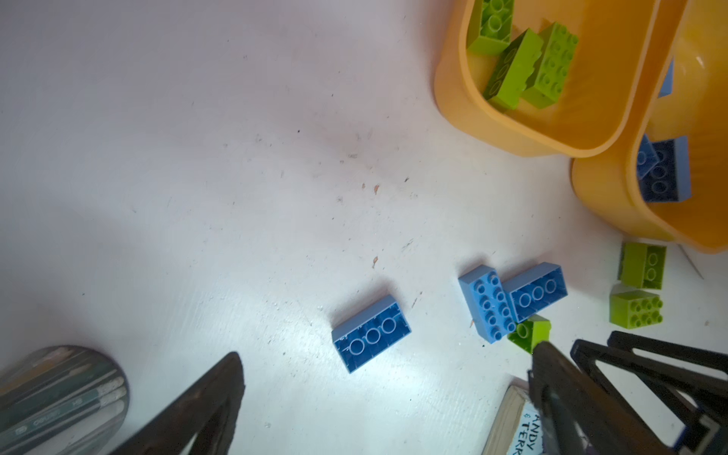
When pixel columns are numbered from the right, which object has the smaller column index, the blue lego located at x=491, y=310 or the blue brick located at x=377, y=327?
Answer:
The blue lego.
If a vertical crop line were drawn between the blue brick located at x=377, y=327 and the lime green lego located at x=544, y=84, which side, right or left, should you keep to retain the lime green lego located at x=544, y=84?
Answer:
Right.
Hand placement for shoving the lime green lego located at x=544, y=84 away from the gripper: right or left side of it, from the camera's view?
Answer:
Left.
Does moving the blue lego located at x=491, y=310 to the image centre require decreasing its x-coordinate?
Answer:
Yes.
